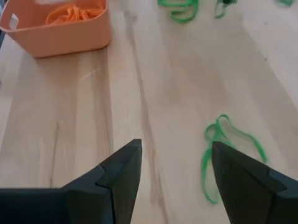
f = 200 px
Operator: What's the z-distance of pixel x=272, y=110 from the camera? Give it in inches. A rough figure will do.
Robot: 10 inches
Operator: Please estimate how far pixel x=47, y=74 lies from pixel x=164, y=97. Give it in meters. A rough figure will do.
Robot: 0.18 meters
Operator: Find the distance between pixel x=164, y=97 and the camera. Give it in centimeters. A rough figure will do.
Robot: 27 centimeters
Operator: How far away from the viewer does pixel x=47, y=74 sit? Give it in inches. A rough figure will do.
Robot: 12 inches
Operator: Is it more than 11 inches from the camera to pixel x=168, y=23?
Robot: yes
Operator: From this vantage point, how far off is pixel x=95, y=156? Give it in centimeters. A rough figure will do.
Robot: 24 centimeters
